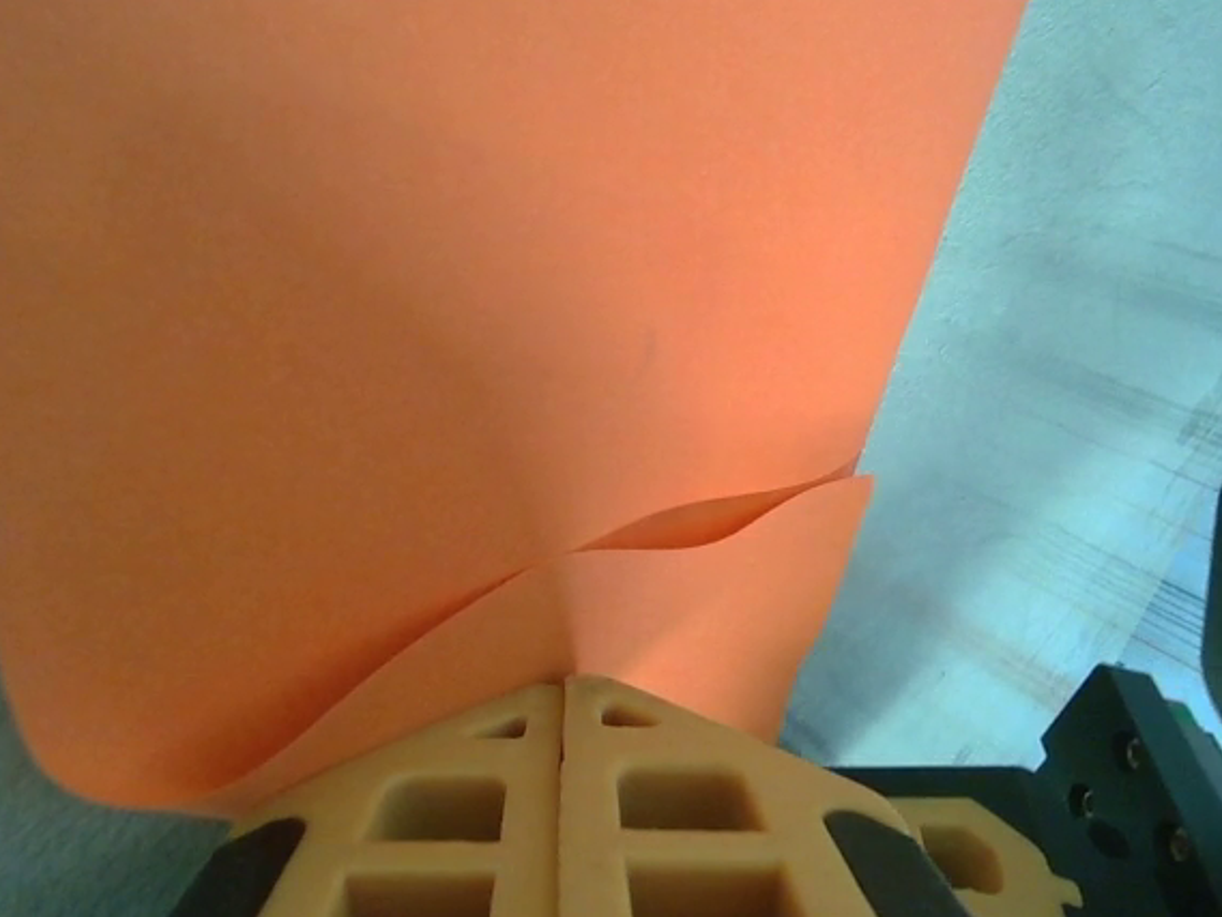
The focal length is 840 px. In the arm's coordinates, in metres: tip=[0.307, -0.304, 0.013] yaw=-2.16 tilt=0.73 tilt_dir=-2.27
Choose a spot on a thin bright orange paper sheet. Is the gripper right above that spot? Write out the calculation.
Thin bright orange paper sheet: at (387, 252)
Spot straight below the gripper: (541, 702)
Error right in the picture ≈ -0.014 m
Error up in the picture ≈ 0.057 m
Picture right, in the arm's axes = (cos(yaw), sin(yaw)) = (cos(-2.16), sin(-2.16)) = (-0.556, -0.831)
Picture up, in the arm's axes = (-sin(yaw), cos(yaw)) = (0.831, -0.556)
Move = error right × picture right + error up × picture up = -0.014 × (-0.556, -0.831) + 0.057 × (0.831, -0.556) = (0.055, -0.020) m
Target = tip + move = (0.307, -0.304) + (0.055, -0.020) = (0.362, -0.324) m
Length of the move = √(0.055² + (-0.020)²) = 0.059 m
Lined up (within 0.02 m)? 0.059 ≥ 0.02, so no
